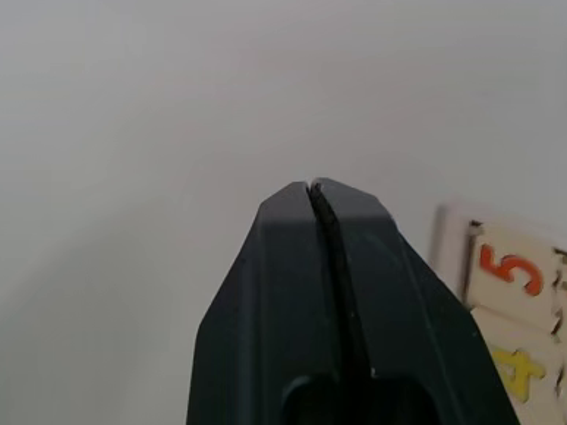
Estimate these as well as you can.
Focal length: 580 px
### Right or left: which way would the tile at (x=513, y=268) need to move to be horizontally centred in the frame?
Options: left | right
left

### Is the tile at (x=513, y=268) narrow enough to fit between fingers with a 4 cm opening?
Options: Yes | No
Yes

